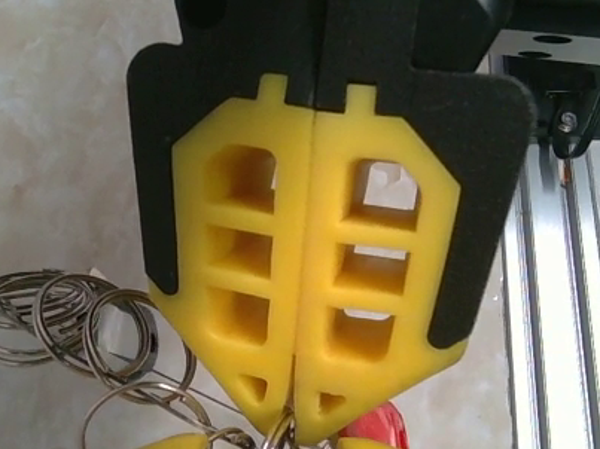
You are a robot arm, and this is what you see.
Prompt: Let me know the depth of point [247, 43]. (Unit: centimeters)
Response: I'd estimate 7.6 cm.

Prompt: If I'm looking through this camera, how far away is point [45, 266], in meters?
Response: It's roughly 0.421 m from the lens.

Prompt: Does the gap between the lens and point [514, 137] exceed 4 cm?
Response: yes

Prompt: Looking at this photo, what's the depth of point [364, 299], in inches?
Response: Around 3.4 in.

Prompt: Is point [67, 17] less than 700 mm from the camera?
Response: yes

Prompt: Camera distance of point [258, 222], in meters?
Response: Looks like 0.085 m.

